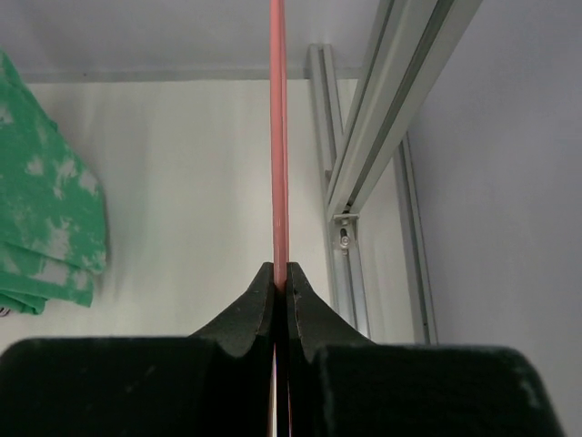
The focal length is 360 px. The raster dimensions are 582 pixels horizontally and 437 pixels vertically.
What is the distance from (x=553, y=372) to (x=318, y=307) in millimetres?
312

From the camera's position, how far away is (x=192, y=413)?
2.9 cm

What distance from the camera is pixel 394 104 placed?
25.2 cm

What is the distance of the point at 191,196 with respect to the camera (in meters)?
0.556

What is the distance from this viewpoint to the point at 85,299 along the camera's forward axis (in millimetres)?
439

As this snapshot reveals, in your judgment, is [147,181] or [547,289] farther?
[147,181]

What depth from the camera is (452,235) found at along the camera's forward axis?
467 mm

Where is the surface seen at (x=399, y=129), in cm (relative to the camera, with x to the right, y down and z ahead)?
(8.7, -7.3, 28.4)

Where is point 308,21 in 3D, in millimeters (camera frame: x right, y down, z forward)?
(28, -314, 555)

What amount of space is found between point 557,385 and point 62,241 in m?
0.493

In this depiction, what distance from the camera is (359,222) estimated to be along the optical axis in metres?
0.552

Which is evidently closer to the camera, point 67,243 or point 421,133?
point 67,243

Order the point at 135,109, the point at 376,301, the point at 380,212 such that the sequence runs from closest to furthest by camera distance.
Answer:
1. the point at 376,301
2. the point at 380,212
3. the point at 135,109

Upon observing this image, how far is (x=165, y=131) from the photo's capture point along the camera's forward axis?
1.930ft

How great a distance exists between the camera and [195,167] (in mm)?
570

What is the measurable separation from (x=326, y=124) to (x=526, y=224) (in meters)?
0.327

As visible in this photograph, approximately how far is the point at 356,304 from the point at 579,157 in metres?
0.295
